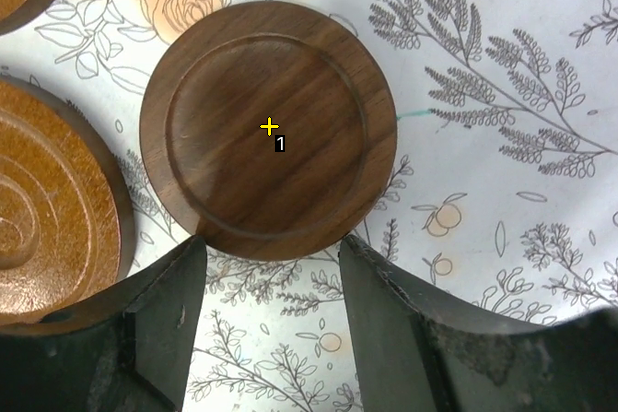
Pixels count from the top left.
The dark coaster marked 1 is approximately 0.088 m in width.
